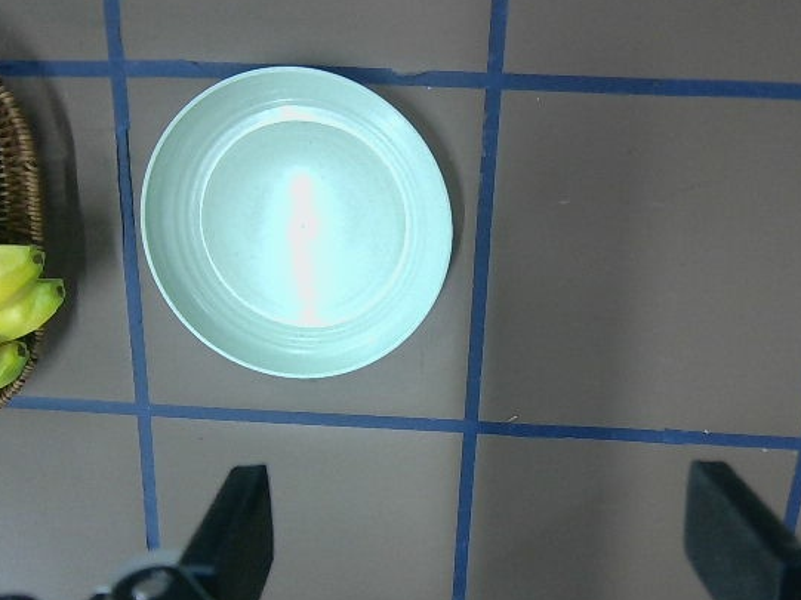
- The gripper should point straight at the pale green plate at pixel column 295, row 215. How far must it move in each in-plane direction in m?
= left by 0.105 and up by 0.037
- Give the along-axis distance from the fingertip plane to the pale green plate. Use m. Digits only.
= 0.304
